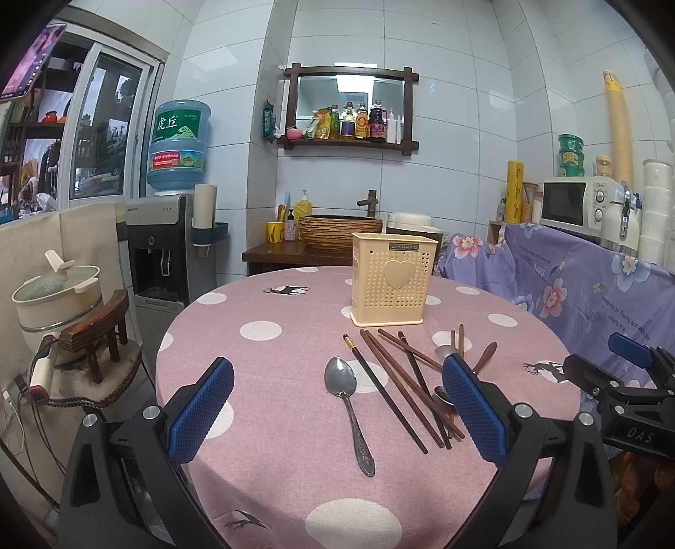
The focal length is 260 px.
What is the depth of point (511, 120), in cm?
113.6
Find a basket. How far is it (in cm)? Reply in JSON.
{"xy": [392, 265], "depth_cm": 41.7}
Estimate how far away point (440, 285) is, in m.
0.703
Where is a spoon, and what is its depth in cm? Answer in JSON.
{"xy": [338, 376], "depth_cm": 28.3}
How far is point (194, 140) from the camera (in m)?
0.800
